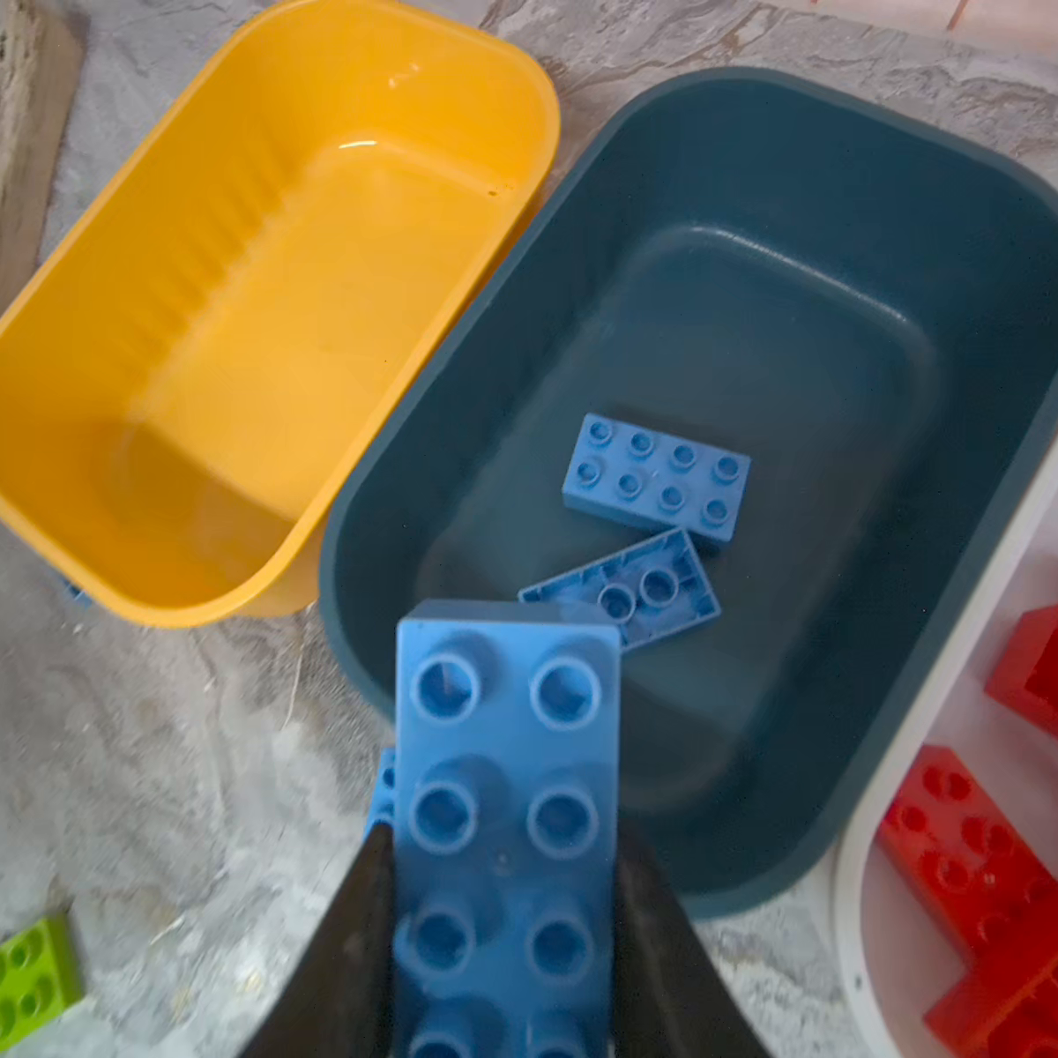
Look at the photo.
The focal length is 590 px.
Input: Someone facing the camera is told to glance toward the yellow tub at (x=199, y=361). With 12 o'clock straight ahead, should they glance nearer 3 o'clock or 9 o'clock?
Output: 3 o'clock
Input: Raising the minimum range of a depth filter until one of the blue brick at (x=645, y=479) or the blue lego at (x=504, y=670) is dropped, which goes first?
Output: the blue lego
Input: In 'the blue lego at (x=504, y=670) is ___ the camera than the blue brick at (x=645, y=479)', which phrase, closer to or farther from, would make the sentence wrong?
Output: farther from
